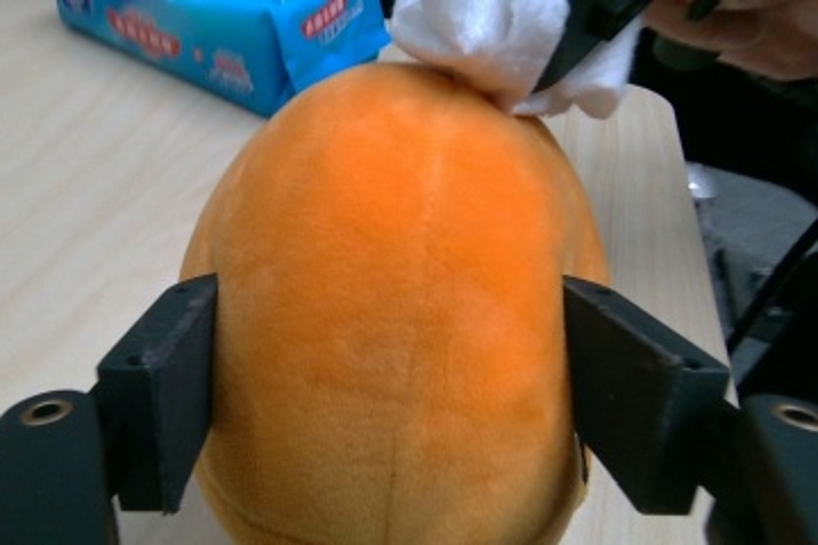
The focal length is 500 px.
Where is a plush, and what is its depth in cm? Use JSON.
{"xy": [396, 230], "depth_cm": 7.5}
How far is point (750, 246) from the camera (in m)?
1.295
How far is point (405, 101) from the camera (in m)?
0.086
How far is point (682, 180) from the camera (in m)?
0.304
